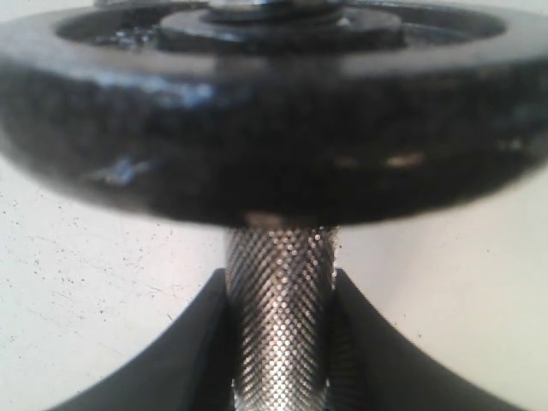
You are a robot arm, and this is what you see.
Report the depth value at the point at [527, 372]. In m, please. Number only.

0.177

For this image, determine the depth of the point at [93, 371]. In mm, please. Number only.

190

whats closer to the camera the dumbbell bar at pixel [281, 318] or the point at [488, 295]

dumbbell bar at pixel [281, 318]

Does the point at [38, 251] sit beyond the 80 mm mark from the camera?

Yes.

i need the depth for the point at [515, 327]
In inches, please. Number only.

6.8

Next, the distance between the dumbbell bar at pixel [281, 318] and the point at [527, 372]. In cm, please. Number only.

15.0

